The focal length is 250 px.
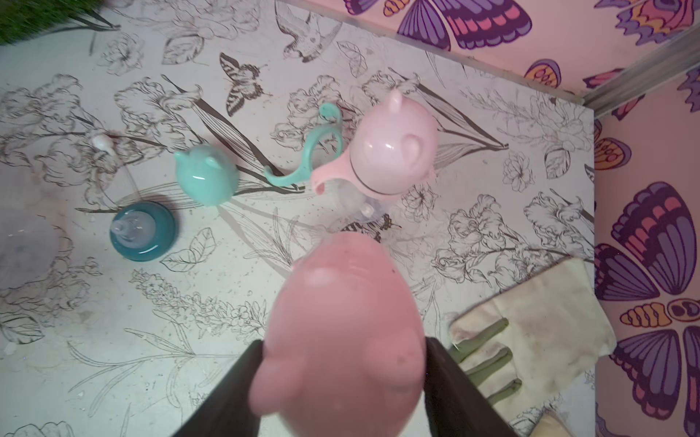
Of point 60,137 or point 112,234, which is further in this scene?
point 60,137

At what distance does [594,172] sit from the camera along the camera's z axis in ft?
1.374

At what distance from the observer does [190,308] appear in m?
0.295

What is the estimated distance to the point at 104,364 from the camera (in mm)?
273

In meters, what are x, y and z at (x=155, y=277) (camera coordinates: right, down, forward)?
(-0.226, 0.071, 0.296)

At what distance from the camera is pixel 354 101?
0.381m

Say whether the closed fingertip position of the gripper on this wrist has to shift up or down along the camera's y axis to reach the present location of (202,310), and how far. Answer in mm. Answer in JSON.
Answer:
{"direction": "down", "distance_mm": 58}

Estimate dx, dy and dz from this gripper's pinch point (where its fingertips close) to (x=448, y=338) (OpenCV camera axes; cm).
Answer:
(14.1, 10.4, 23.5)

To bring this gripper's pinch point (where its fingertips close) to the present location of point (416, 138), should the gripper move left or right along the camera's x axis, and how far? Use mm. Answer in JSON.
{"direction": "right", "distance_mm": 50}

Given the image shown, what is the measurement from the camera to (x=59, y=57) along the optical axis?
1.089 ft

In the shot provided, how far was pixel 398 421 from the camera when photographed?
0.253 ft

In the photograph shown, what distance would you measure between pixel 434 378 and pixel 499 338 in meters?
0.320

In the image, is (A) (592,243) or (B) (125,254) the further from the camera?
(A) (592,243)

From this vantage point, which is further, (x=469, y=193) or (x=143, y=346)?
(x=469, y=193)

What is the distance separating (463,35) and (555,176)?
0.271 meters

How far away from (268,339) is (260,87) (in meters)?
0.367

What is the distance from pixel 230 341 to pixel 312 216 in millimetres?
173

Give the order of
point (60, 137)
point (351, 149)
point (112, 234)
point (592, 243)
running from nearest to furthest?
point (351, 149)
point (112, 234)
point (60, 137)
point (592, 243)

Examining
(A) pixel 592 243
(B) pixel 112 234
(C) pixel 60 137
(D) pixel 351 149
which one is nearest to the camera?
(D) pixel 351 149

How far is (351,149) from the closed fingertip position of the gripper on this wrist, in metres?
0.155

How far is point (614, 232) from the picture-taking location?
0.400 meters

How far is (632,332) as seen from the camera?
34.3 centimetres

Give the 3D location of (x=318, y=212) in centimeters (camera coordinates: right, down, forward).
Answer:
(-3.5, -0.2, 33.9)

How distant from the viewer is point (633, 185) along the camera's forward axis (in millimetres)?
395

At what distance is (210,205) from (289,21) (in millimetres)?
302

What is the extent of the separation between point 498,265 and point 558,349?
12.4cm

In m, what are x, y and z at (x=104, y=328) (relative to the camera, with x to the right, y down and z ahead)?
(-0.272, 0.121, 0.279)
